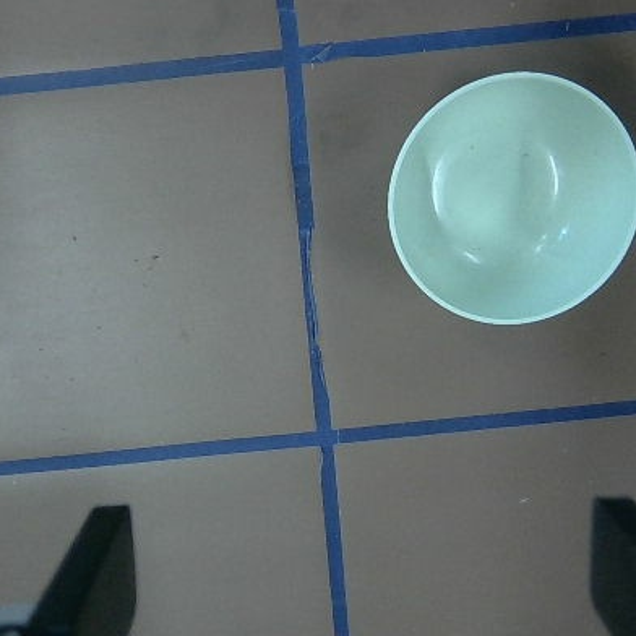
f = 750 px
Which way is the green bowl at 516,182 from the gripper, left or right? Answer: right
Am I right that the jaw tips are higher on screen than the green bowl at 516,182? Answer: no
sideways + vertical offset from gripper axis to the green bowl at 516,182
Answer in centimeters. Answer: 11.6 cm to the right; 6.3 cm up
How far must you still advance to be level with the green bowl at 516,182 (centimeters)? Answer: 30.1 cm
